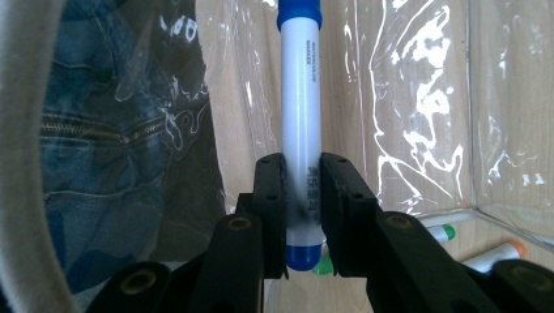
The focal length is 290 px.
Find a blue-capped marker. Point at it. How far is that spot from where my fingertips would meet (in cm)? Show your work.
Where the fingertips would meet: pixel (298, 172), depth ≈ 11.2 cm
Blue-capped marker: pixel (298, 20), depth ≈ 10.7 cm
Forward = object depth - fingertip depth = 10.7 - 11.2 = -0.5 cm
Right of the fingertips ≈ 0.0 cm
Down from the fingertips ≈ -5.8 cm
Distance = √(forward² + right² + down²) = √((-0.5)² + 0.0² + (-5.8)²) = 5.8 cm
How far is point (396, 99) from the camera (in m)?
0.246
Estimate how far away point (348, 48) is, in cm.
23.8
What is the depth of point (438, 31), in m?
0.235
